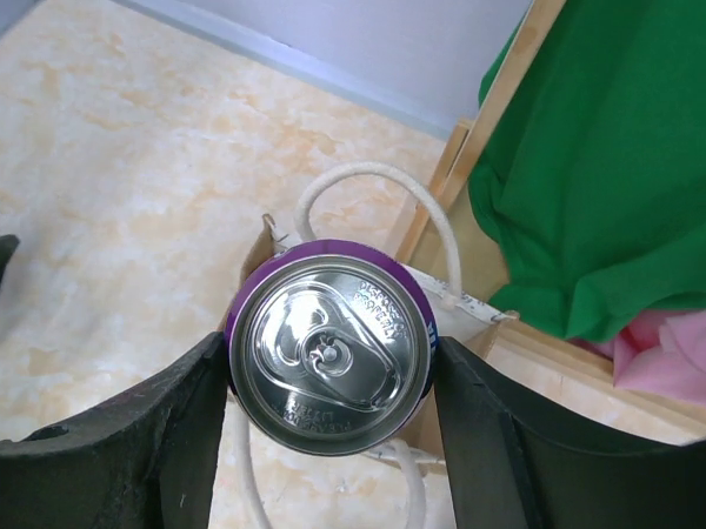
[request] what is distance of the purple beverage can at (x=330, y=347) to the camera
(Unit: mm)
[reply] Approximately 125 millimetres.
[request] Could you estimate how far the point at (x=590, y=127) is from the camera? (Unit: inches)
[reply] Around 14.0 inches.
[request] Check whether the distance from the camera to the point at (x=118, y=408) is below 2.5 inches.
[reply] No.
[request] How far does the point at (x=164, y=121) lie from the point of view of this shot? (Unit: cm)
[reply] Around 58.6 centimetres.
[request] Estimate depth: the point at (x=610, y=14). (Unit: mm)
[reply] Maybe 301 millimetres.
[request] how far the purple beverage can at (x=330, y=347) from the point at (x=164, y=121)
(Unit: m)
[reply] It comes to 0.556 metres.
